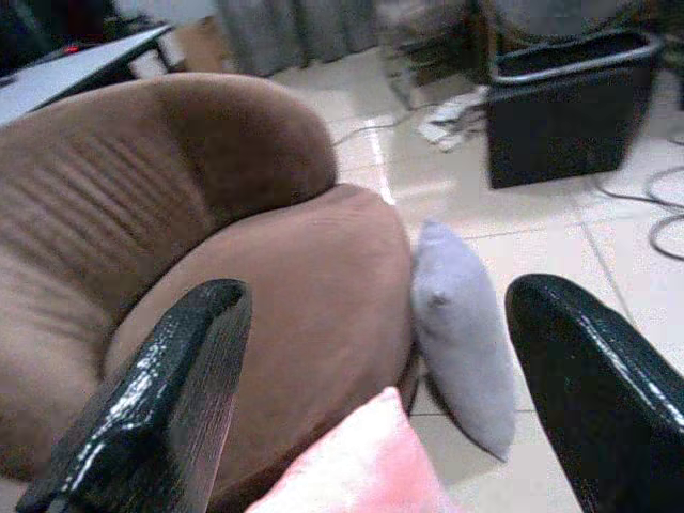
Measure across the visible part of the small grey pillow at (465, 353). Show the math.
Physical size ~ 43.8 cm
Edge pixels: (435, 223), (488, 450)
Size in the image = sqrt((488 - 435)**2 + (450 - 223)**2) = 233 px
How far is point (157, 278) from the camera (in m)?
0.92
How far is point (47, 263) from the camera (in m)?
0.76
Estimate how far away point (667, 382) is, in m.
0.06
